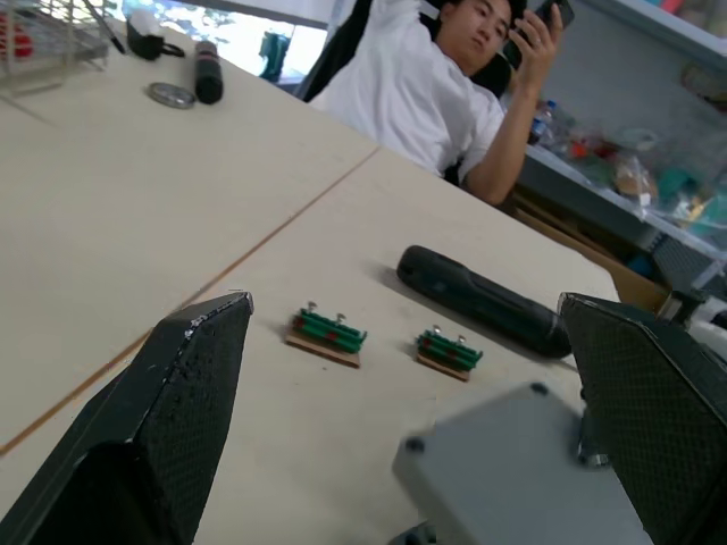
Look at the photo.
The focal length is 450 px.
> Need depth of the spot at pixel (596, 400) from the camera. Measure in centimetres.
8.8 cm
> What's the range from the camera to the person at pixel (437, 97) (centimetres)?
92.7 cm
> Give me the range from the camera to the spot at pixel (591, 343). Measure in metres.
0.091 m
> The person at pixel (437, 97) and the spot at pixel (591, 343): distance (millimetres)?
924 mm
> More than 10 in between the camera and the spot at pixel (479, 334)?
yes
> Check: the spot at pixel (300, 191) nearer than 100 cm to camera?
yes
